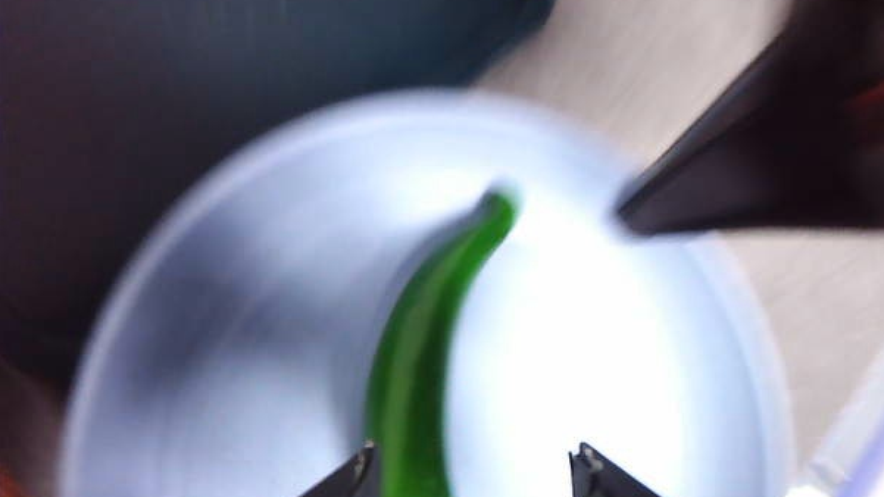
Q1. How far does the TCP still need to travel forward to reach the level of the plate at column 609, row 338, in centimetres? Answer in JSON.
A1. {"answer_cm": 14.1}

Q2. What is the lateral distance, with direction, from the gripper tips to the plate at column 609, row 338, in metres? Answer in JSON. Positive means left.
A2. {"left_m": -0.054}

